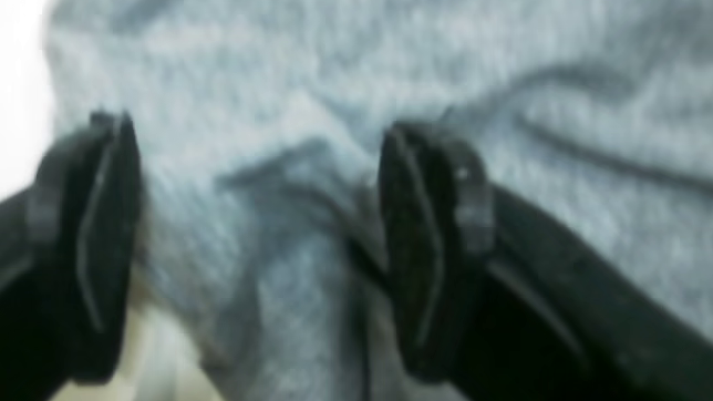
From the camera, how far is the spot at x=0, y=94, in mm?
177 mm
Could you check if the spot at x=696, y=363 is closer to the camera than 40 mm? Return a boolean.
False
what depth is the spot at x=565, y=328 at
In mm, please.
69 mm
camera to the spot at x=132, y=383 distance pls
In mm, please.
167 mm
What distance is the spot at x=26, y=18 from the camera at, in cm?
18.0 cm
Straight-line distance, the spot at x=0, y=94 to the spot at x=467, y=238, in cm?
16.5 cm
